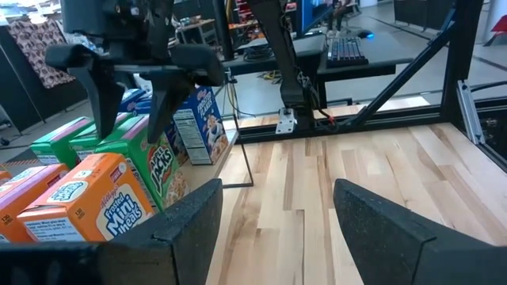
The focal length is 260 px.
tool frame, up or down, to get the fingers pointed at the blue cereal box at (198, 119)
down
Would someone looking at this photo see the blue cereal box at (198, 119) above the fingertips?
yes
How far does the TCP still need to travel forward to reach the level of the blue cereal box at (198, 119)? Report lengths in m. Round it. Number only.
0.27
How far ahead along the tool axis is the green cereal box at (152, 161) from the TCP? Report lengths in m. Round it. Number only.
0.16
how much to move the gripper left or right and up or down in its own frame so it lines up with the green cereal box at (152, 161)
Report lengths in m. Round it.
left by 0.13, then down by 0.06
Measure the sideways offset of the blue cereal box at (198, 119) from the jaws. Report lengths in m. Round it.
left by 0.10
